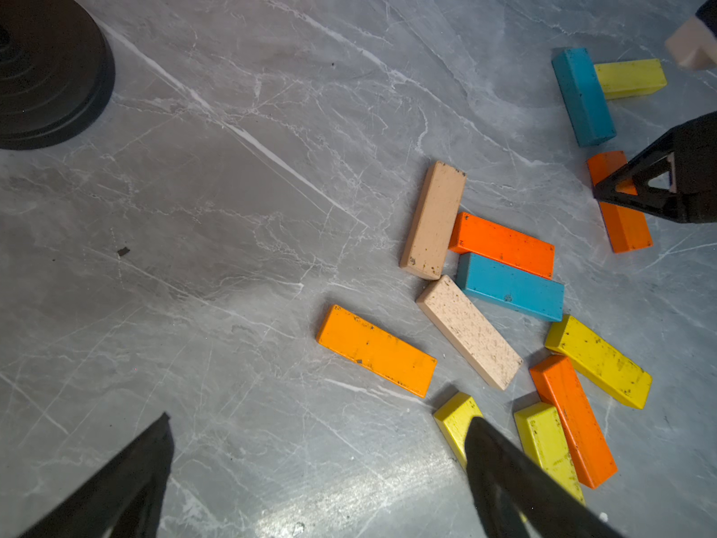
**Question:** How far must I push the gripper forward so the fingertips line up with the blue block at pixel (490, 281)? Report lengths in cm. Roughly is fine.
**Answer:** 14

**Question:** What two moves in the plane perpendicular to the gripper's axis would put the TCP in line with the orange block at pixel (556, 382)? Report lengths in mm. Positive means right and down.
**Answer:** (+184, +95)

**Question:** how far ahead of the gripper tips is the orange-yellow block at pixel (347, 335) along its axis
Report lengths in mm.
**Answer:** 104

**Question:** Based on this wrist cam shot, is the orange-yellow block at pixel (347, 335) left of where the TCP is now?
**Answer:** No

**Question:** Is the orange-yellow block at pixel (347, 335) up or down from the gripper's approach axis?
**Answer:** down

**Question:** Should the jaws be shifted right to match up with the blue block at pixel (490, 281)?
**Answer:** Yes

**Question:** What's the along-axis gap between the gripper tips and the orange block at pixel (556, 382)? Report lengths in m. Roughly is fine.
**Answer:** 0.11

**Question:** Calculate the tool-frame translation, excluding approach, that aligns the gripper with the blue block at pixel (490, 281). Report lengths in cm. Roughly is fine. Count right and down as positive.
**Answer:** (+13, +3)

